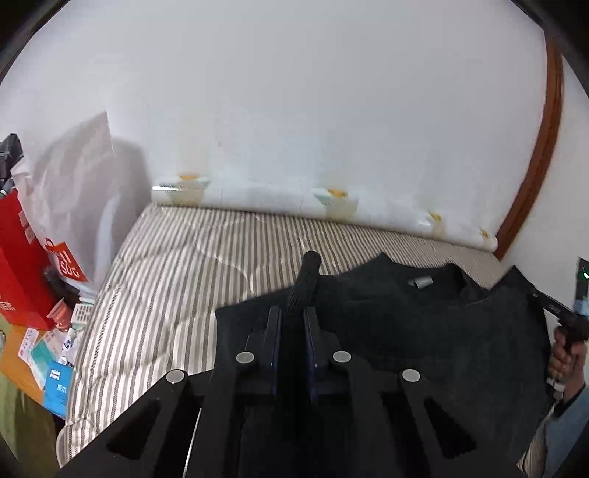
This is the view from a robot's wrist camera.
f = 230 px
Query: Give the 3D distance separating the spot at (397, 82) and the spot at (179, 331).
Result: 0.483 m
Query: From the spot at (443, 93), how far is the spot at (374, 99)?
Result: 0.170 m
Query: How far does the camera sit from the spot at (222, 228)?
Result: 0.318 m
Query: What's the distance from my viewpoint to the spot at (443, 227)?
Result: 0.430 m
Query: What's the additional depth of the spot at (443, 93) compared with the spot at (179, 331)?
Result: 0.100 m
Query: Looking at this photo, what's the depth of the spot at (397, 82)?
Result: 0.281 m
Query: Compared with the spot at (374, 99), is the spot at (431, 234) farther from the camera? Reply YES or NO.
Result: YES
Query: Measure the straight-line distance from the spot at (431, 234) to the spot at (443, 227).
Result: 0.038 m
